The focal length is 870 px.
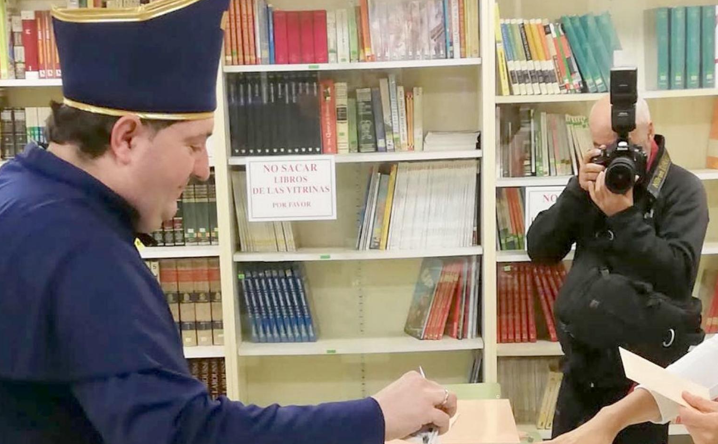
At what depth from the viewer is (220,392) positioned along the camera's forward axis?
11.4 ft

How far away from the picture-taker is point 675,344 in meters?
2.51

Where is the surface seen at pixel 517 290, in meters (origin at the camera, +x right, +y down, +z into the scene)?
(0.61, 0.27, 3.35)

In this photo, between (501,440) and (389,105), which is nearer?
(501,440)

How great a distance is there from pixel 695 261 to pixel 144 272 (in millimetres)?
1907

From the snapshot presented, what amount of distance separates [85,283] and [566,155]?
2.52 m

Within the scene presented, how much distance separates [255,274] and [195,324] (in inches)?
12.1

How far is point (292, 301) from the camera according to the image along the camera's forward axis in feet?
11.2

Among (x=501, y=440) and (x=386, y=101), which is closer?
(x=501, y=440)

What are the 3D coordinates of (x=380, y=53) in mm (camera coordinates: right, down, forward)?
(79, -626, 3240)

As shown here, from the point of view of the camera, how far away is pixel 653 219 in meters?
2.58

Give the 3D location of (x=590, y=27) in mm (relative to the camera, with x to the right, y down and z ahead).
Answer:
(857, -720, 3212)

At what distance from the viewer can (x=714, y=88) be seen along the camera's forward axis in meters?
3.17

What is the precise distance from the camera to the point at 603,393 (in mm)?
2598

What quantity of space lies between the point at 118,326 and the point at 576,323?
1794 millimetres

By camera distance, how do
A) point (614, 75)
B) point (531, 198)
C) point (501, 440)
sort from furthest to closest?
point (531, 198)
point (614, 75)
point (501, 440)

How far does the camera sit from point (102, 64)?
3.59 feet

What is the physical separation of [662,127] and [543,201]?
24.9 inches

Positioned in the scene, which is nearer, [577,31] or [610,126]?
[610,126]

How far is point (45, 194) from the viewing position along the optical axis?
1.06m

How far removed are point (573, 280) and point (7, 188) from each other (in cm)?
185

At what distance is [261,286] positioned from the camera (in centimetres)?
340

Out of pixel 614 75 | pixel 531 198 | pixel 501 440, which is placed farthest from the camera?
pixel 531 198
